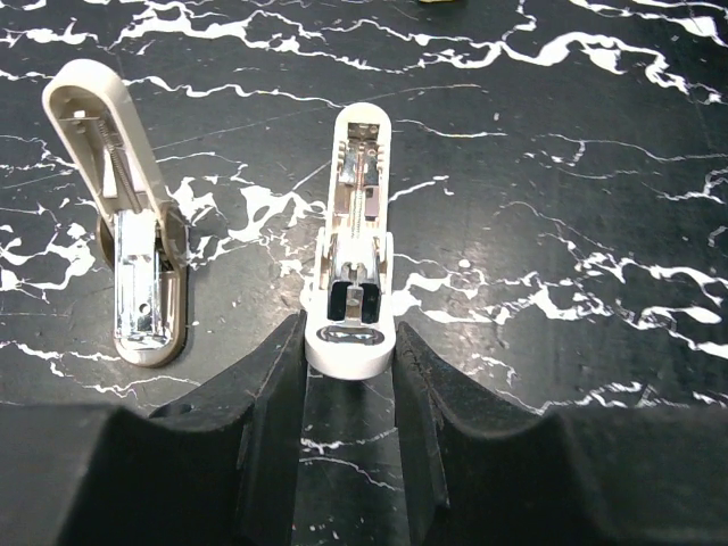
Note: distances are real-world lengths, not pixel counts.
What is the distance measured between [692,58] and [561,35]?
0.071 m

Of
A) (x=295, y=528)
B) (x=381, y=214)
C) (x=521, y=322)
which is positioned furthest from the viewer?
(x=521, y=322)

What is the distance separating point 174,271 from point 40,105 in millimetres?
115

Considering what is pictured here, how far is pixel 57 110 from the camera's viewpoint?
14.1 cm

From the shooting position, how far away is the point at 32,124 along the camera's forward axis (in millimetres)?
210

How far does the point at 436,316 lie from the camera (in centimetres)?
19.4

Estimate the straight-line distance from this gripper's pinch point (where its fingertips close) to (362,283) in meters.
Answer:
0.018

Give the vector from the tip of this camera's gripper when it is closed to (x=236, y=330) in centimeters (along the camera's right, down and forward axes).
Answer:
(-4.9, 0.4, 4.0)

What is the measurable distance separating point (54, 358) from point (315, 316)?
0.122 metres

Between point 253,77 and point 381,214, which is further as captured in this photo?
point 253,77

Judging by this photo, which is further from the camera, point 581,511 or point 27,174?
point 27,174

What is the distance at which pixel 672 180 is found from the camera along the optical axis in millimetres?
217

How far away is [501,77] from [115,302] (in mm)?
210

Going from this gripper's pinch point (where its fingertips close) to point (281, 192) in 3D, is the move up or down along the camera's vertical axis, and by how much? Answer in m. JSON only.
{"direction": "up", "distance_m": 0.057}

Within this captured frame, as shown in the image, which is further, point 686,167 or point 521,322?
point 686,167

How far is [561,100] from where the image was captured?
0.226m

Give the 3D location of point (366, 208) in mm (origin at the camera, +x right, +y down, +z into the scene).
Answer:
(4, -22, 149)

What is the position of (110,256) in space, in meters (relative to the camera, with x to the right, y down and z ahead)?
(-0.099, -0.008, 0.179)

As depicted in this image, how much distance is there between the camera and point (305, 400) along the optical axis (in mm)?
82

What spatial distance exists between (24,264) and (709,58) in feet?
1.165

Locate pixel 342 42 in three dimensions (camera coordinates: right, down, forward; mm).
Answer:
(-7, -121, 229)

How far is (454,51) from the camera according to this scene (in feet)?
0.757

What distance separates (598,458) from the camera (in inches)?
1.23

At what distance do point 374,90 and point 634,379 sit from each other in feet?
0.589

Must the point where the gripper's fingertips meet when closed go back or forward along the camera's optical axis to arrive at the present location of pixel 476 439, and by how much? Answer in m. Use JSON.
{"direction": "back", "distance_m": 0.117}

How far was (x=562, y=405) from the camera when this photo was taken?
0.613 ft

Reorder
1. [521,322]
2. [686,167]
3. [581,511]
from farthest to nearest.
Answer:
[686,167] > [521,322] > [581,511]
